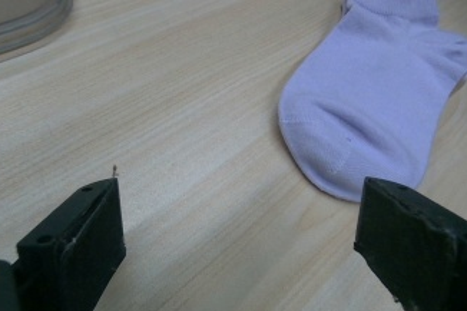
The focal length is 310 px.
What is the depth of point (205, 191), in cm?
13.1
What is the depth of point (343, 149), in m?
0.15
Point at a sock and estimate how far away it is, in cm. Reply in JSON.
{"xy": [368, 88], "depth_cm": 17.6}
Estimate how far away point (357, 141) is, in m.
0.15
